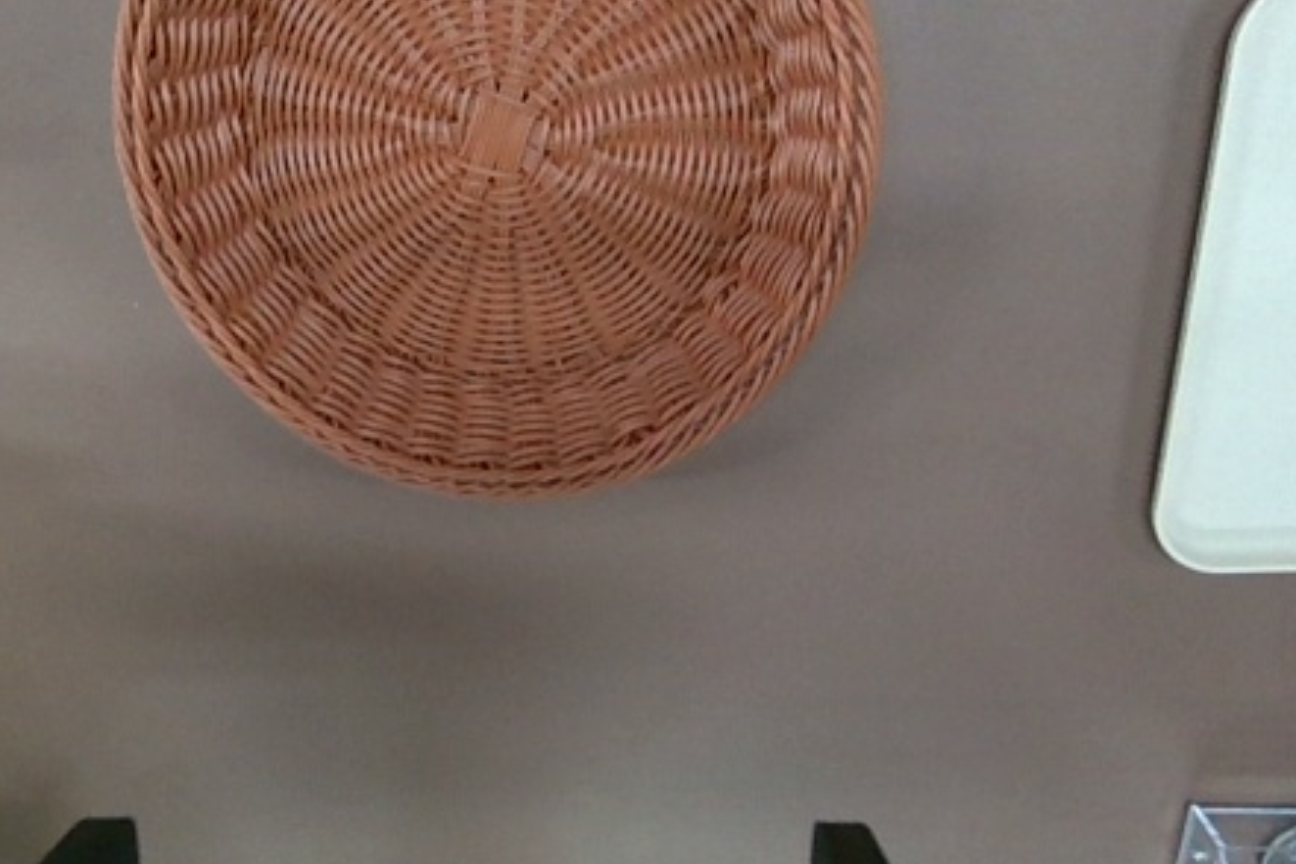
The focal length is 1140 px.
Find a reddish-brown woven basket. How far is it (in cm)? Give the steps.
Location: (498, 77)
Edge pixels: (119, 124), (880, 124)
Apparent span = 880 - 119 = 761 px
Actual span ≈ 28.8 cm
Distance = focal length * actual span / apparent span = 1140 * 28.8 / 761 = 43.1 cm
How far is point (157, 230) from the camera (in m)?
0.455
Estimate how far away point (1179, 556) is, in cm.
53.0
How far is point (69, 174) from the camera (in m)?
0.503
